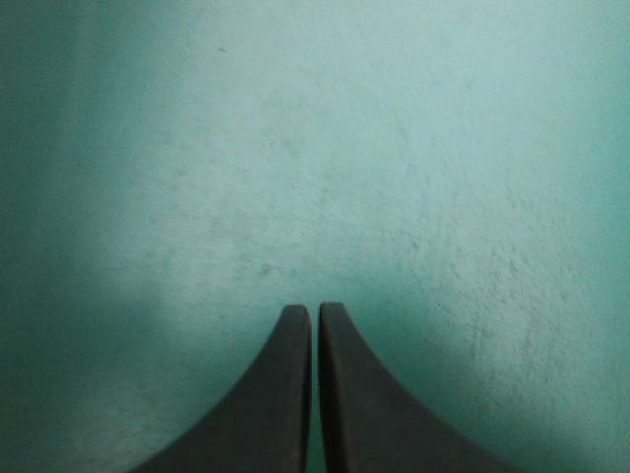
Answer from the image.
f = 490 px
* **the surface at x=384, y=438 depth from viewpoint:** 0.065 m
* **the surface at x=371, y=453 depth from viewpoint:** 0.061 m
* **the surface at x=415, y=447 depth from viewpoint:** 0.063 m
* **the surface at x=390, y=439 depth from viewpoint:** 0.065 m
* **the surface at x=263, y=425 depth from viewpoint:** 0.069 m
